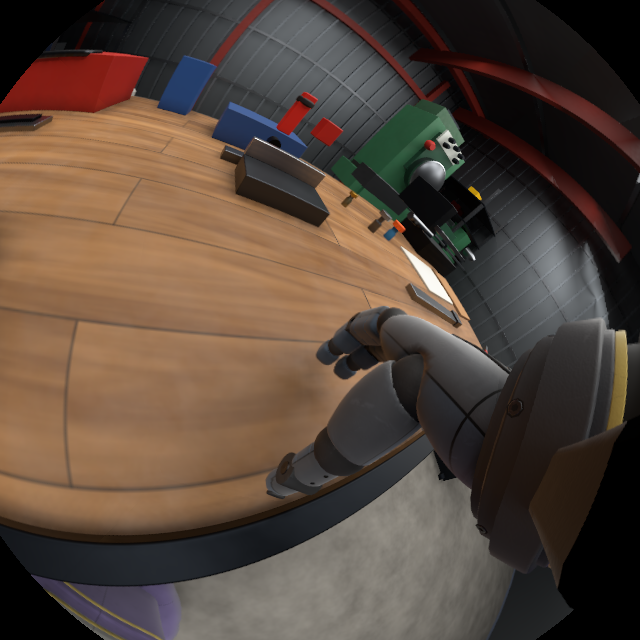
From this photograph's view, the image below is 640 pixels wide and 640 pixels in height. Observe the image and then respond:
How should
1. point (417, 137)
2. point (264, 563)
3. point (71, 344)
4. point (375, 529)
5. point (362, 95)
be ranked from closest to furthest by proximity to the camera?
point (71, 344) → point (264, 563) → point (375, 529) → point (417, 137) → point (362, 95)

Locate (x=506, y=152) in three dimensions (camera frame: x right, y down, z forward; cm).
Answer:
(503.0, -451.8, 362.7)

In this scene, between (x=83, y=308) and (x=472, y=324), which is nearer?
(x=83, y=308)

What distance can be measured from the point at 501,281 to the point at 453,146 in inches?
143.01

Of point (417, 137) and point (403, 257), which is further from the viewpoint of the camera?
point (417, 137)

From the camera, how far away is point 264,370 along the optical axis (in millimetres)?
169

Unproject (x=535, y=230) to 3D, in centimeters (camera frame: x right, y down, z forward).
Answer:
(493.5, -204.9, 340.2)

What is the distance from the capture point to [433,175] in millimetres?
2036

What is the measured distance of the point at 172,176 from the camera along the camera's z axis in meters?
0.22

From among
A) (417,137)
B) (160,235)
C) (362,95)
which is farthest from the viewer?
(362,95)

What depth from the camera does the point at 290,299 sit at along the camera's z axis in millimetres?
234

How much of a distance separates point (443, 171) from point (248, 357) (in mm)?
2954

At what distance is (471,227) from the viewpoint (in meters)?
4.69

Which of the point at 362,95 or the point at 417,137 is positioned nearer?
the point at 417,137

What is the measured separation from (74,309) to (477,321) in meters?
5.84

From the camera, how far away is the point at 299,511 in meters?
0.10

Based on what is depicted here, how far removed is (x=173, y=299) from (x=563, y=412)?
198 mm

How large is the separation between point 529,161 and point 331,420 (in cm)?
620.3

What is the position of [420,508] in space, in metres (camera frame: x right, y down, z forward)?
(0.741, 1.391, 1.203)

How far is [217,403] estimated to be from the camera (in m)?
0.13

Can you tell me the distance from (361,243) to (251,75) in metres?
5.51

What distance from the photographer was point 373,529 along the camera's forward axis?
92.7cm

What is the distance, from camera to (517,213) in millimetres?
3690
